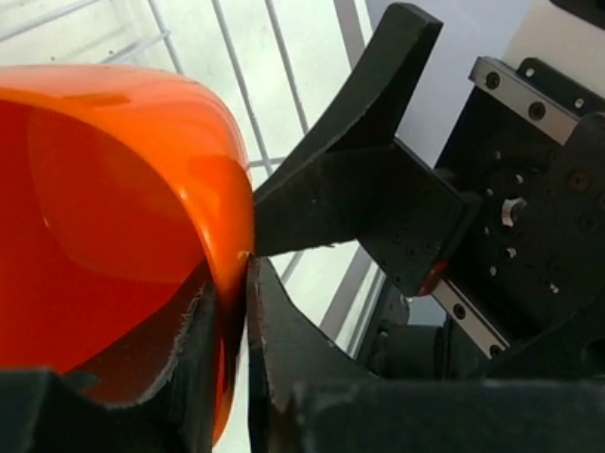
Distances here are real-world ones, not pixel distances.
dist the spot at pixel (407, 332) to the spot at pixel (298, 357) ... 54.8 cm
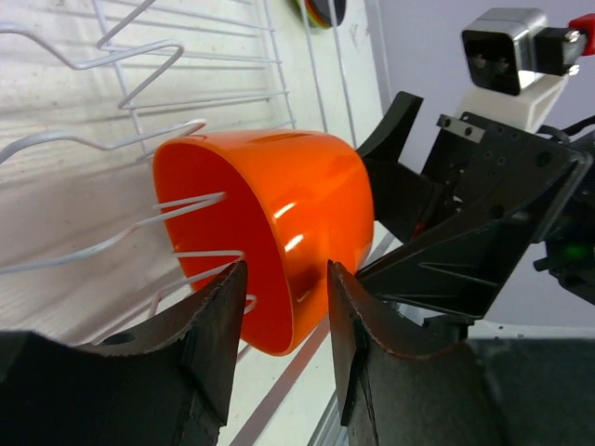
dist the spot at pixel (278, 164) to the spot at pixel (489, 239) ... 12.0 cm
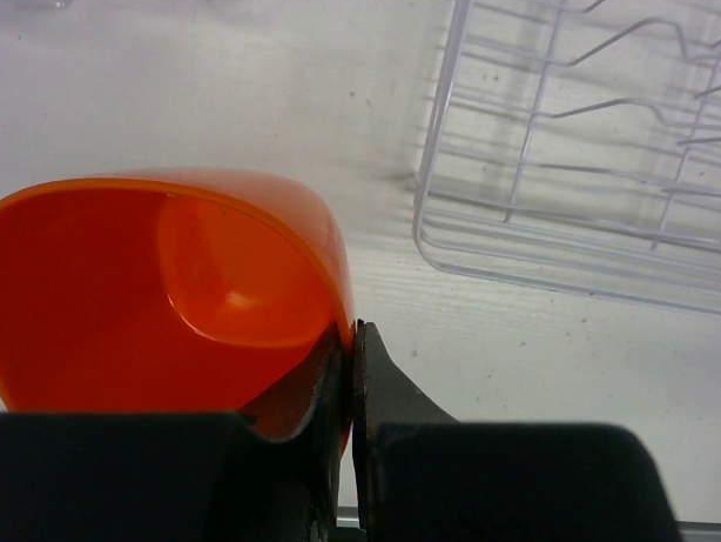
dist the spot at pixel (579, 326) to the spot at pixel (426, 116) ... 20.1 cm
